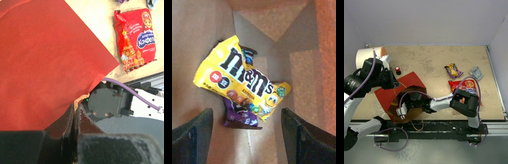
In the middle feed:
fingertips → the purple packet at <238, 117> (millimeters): 78
